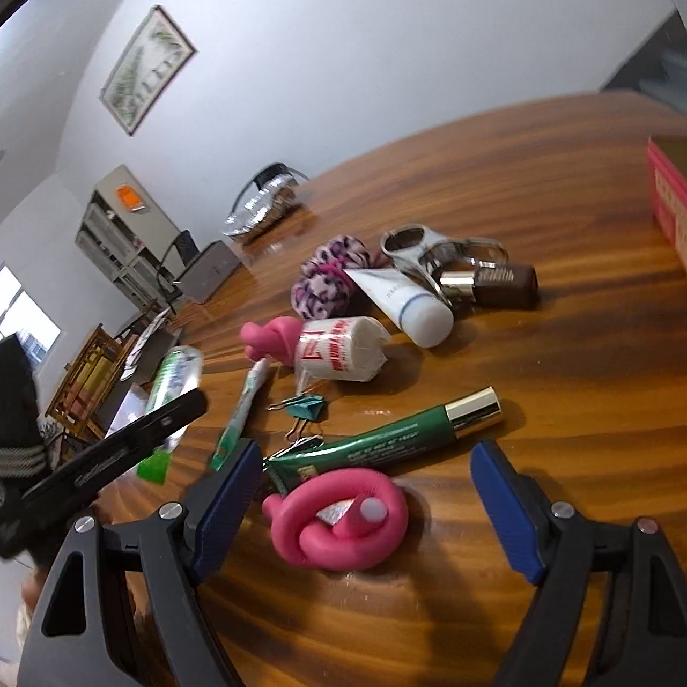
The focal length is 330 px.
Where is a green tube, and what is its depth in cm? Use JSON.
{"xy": [436, 426], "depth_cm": 13.7}
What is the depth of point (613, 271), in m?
0.152
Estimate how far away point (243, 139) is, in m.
1.812
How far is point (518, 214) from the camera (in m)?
0.232
